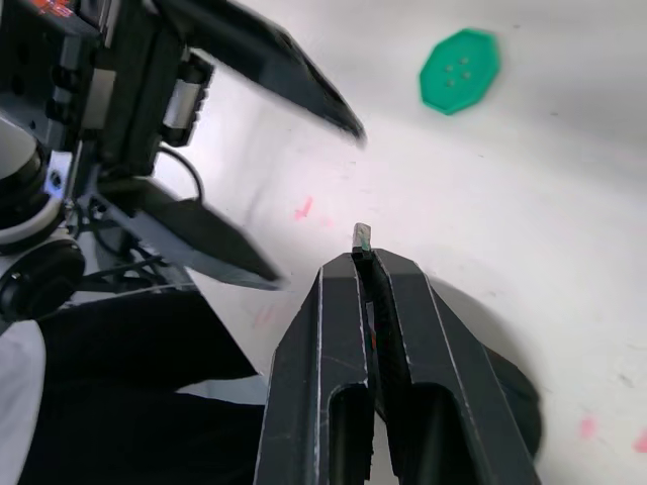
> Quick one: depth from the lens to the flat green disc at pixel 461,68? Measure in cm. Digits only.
21.0
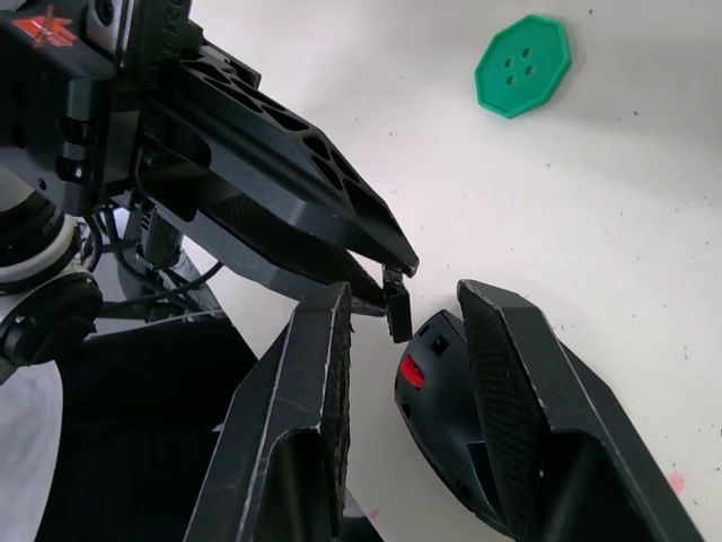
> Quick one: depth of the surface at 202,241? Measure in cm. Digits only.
11.6
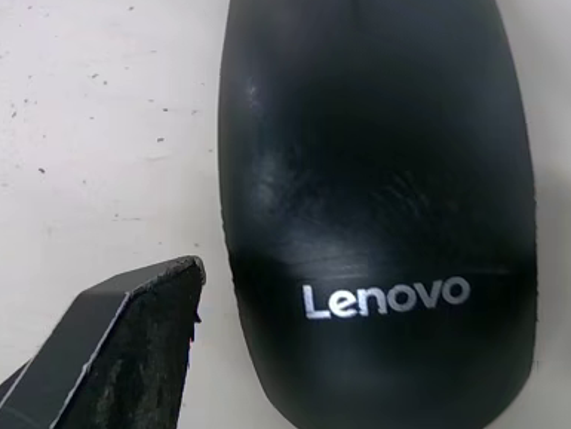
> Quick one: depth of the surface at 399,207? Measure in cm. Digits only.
9.2
